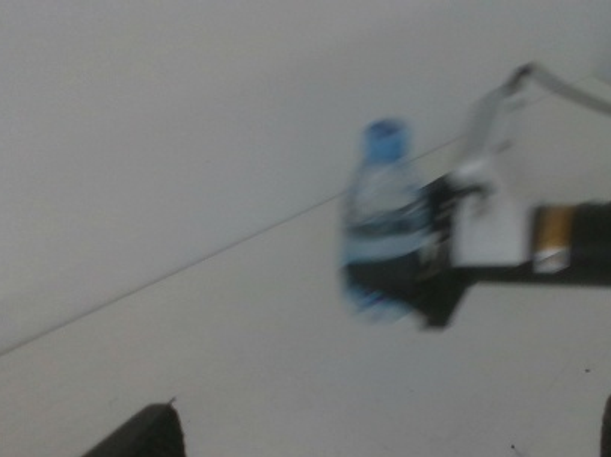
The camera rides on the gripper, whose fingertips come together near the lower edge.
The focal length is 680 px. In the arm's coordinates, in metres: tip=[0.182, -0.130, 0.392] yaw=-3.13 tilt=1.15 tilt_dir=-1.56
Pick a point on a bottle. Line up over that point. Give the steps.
Bottle: at (379, 226)
Going straight down, the gripper lands: below the image
Gap right in the image ≈ 0.000 m
Gap up in the image ≈ 0.293 m
Image right, in the arm's axes = (cos(yaw), sin(yaw)) = (cos(-3.13), sin(-3.13)) = (-1.000, -0.012)
Image up, in the arm's axes = (-sin(yaw), cos(yaw)) = (0.012, -1.000)
Move = gap right · image right + gap up · image up = 0.000 · (-1.000, -0.012) + 0.293 · (0.012, -1.000) = (0.004, -0.293) m
Goal = tip + move = (0.182, -0.130) + (0.004, -0.293) = (0.186, -0.423) m
Length of the move = √(0.004² + (-0.293)²) = 0.293 m
Already lined up (within 0.02 m)? 0.293 ≥ 0.02, so no
